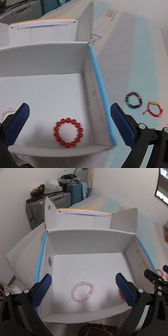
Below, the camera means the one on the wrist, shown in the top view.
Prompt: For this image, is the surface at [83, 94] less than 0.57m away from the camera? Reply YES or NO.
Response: YES.

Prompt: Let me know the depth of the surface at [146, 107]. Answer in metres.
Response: 0.287m.

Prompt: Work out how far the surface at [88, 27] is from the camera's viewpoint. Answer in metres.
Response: 0.244m.

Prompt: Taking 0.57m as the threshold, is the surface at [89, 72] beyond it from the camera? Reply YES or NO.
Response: NO.

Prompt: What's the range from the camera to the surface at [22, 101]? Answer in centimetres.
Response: 25.0cm.

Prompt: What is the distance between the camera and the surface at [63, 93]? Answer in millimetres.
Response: 285mm.

